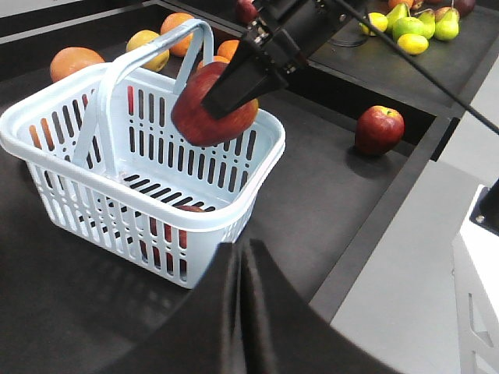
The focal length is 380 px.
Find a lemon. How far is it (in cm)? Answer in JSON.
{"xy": [415, 44], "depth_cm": 101.0}
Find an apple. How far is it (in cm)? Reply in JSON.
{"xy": [380, 128], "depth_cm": 61.7}
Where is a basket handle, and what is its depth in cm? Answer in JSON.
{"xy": [97, 113], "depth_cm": 30.1}
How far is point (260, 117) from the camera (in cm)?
45.0
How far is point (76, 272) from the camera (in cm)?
43.2
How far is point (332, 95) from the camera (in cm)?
75.7
